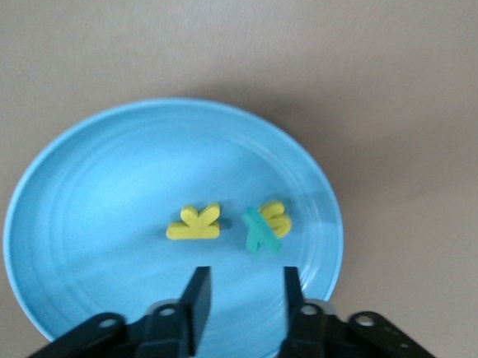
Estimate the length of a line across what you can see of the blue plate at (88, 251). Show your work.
True size ≈ 19.0 cm
Edges: (10, 205), (342, 245)
Size in pixels = √((342 − 10)² + (245 − 205)²) = 334 px
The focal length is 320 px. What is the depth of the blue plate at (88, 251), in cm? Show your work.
Distance = focal length × true size ÷ size in pixels = 320 × 19.0 ÷ 334 = 18.2 cm
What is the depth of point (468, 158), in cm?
22.5
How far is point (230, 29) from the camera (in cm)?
18.0
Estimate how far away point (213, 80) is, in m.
0.19
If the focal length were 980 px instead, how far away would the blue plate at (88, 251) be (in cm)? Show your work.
Distance = focal length × true size ÷ size in pixels = 980 × 19.0 ÷ 334 = 55.7 cm
